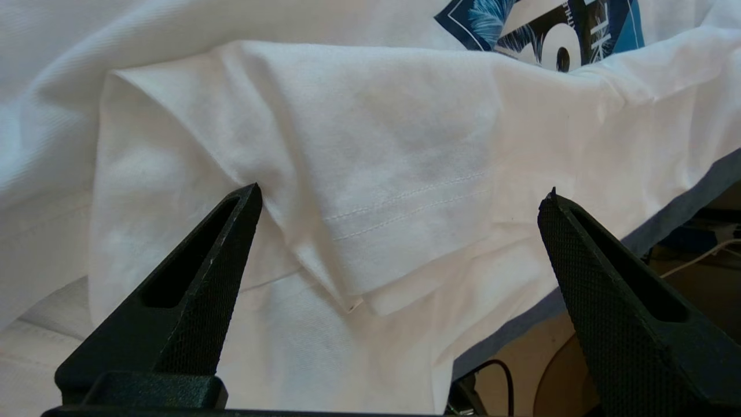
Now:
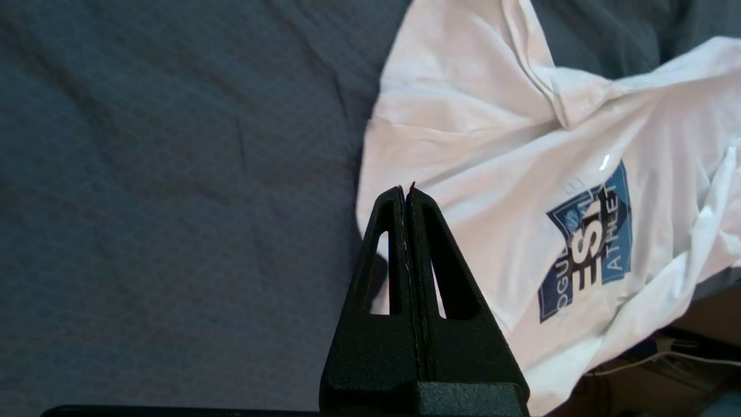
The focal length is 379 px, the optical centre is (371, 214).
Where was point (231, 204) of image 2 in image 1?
out of view
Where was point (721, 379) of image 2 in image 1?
out of view
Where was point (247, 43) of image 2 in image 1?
out of view
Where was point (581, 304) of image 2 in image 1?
hidden
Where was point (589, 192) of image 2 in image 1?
out of view
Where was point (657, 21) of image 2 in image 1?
out of view
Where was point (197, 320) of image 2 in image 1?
out of view
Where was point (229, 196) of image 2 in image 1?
out of view
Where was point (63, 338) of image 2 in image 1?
out of view
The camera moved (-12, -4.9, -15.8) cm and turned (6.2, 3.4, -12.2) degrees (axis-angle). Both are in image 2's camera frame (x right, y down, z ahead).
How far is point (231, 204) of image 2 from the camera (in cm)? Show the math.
Same point in image 1: out of view, so can't triangulate
Depth ≈ 22.0 cm
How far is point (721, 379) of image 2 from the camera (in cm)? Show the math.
Same point in image 1: out of view, so can't triangulate
Depth ≈ 104.3 cm
